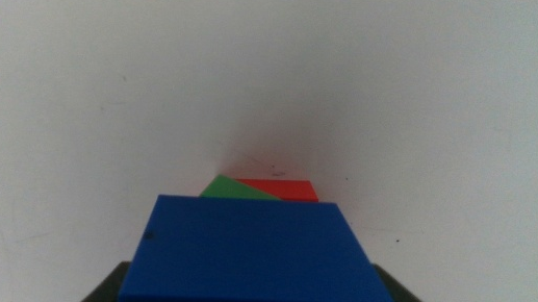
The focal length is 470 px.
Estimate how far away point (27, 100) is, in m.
0.248
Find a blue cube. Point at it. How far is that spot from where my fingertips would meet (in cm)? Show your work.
Where the fingertips would meet: pixel (244, 297), depth: about 11.9 cm
Blue cube: pixel (256, 267), depth: about 11.1 cm
Ahead = object depth - fingertip depth = 11.1 - 11.9 = -0.8 cm
Right of the fingertips: about 0.2 cm
Down from the fingertips: about -0.9 cm
Total distance = sqrt(ahead^2 + right^2 + down^2) = sqrt((-0.8)^2 + 0.2^2 + (-0.9)^2) = 1.2 cm
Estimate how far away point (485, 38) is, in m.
0.227
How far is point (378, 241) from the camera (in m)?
0.248
